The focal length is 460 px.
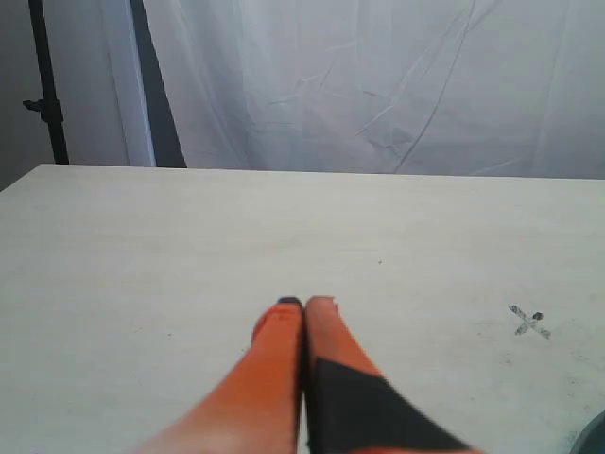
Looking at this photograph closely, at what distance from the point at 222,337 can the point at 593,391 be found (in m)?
0.287

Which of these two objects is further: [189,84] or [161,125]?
[161,125]

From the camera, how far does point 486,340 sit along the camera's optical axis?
0.393m

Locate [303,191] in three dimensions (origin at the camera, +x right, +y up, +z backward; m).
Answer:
(0.004, 0.020, -0.647)

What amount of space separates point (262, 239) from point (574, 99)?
0.586 meters

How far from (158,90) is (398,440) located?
975mm

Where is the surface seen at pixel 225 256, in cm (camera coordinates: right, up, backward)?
(-8.1, -5.4, -49.9)

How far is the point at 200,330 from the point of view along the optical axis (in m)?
0.399

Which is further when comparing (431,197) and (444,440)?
(431,197)

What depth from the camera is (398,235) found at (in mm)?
544

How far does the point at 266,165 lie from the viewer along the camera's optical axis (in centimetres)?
87.9

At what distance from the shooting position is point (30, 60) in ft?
2.937

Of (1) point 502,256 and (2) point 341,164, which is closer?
(1) point 502,256

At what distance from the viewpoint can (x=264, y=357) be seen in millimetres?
85

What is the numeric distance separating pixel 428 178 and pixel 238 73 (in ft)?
1.198

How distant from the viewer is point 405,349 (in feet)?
1.253

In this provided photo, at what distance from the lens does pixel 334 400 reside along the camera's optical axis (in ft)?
0.238
